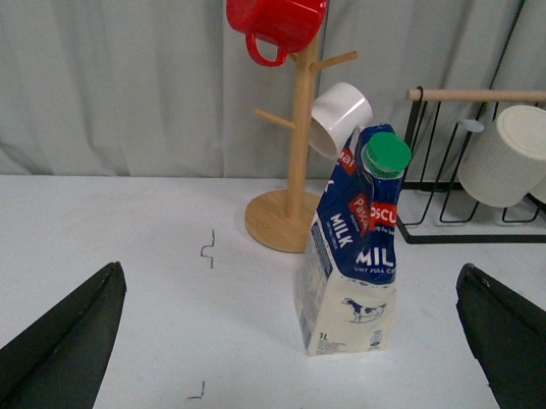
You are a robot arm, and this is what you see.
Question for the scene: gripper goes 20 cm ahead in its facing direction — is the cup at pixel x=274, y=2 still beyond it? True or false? true
